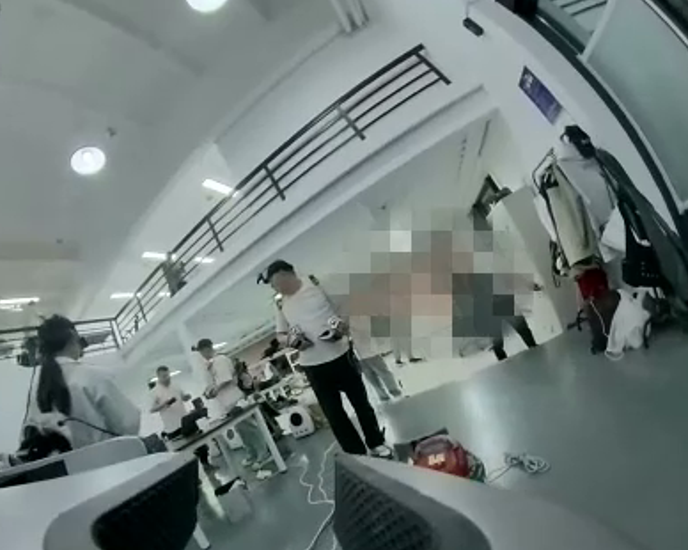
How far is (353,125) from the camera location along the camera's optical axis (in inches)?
138.36

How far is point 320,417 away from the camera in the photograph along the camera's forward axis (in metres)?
3.398

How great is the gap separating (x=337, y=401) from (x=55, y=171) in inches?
237.00

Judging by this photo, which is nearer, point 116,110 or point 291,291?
point 291,291

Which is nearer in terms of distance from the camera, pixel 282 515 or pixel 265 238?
pixel 282 515

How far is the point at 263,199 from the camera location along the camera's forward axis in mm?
4039

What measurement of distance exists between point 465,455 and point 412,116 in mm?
3318

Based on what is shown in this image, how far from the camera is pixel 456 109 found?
300.4 cm

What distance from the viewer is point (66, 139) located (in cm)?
288.0

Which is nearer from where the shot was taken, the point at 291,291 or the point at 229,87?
the point at 291,291

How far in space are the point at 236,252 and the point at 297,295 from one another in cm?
207.4

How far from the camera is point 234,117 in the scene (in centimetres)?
420.8

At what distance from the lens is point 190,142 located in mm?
4472

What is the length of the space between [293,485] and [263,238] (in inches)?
118.64

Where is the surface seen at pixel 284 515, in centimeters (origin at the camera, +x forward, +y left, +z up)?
(144.6, 32.2, -171.8)

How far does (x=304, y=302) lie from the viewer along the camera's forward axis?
2.015 m

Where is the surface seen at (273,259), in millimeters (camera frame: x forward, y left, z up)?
(3846, 997, 235)
